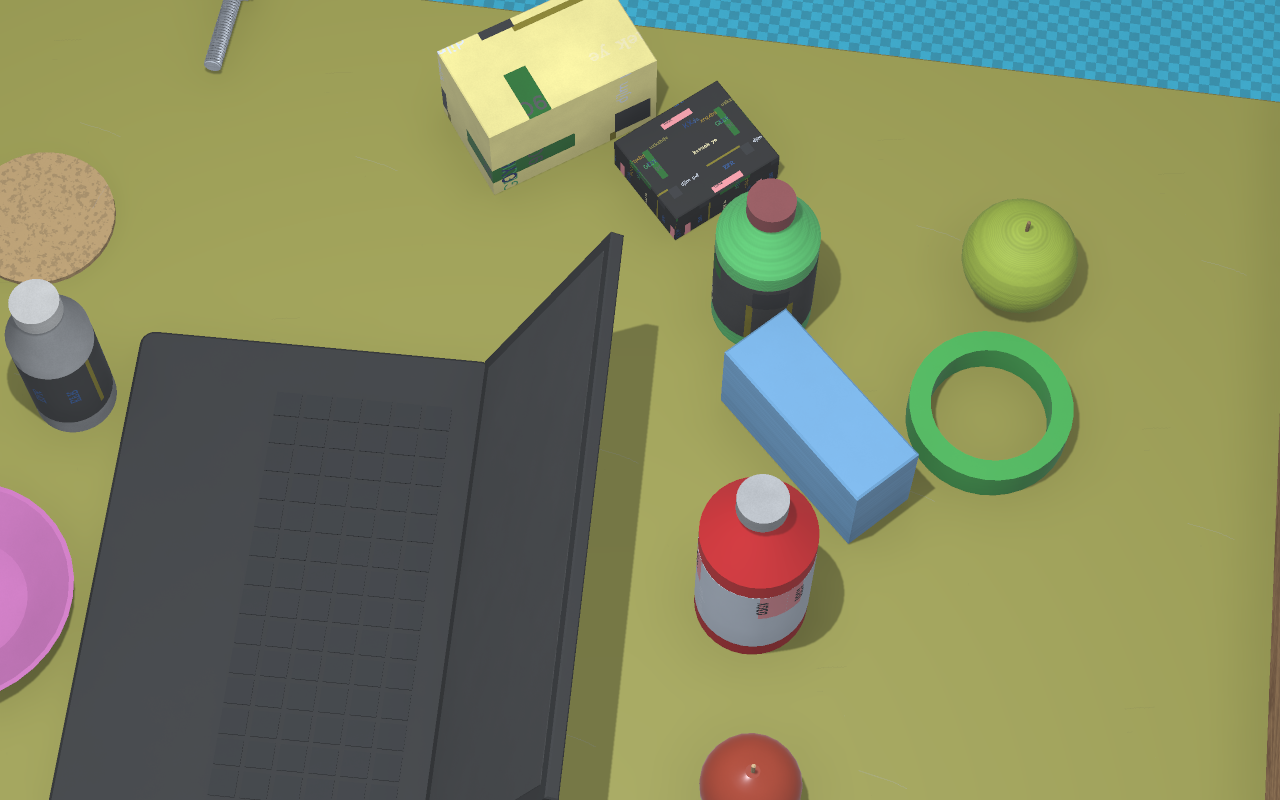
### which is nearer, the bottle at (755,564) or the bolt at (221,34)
bottle

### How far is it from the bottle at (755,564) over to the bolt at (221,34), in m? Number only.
0.56

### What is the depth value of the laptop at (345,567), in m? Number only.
1.60

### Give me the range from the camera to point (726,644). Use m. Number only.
1.59

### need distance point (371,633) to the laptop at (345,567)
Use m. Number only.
0.05

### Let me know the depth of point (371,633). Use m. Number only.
1.58

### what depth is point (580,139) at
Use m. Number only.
1.72

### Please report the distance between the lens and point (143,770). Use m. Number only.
1.55

